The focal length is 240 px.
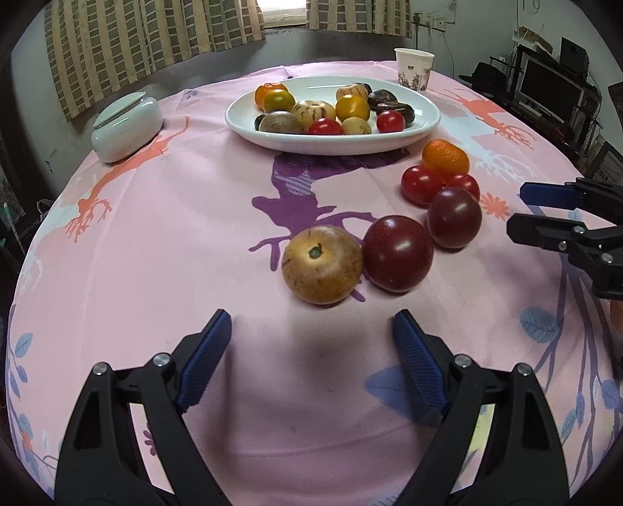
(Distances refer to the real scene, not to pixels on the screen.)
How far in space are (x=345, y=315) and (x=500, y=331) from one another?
3.86 inches

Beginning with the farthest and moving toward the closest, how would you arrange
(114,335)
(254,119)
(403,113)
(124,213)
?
(254,119) > (403,113) > (124,213) > (114,335)

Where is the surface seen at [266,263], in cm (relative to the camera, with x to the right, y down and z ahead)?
(-2.7, 1.0, 14.4)

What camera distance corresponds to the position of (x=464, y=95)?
335 mm

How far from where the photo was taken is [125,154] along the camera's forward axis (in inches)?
10.60

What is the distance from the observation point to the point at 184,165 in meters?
0.223

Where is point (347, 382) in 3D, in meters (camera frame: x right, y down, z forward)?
(0.018, 0.065, 0.101)

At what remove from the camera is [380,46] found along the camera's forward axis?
2.524ft

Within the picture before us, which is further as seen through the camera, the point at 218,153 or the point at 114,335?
the point at 218,153

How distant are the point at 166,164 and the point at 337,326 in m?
0.256

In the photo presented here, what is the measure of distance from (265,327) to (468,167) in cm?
20.2

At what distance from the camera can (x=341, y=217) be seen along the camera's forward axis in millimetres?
163

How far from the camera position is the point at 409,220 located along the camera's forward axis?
117mm

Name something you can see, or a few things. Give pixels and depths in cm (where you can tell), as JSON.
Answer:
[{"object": "tan round fruit", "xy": [321, 265], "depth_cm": 10.9}, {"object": "monitor", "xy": [549, 88]}, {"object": "orange", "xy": [445, 157], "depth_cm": 16.5}, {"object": "white plate", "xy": [425, 125]}, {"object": "paper cup", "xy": [414, 68], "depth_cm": 29.1}, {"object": "pale lidded jar", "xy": [127, 125], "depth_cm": 24.3}]

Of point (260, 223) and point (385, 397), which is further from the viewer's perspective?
point (260, 223)

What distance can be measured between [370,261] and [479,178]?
0.171 meters

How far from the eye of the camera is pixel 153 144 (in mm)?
271

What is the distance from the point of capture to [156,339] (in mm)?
114
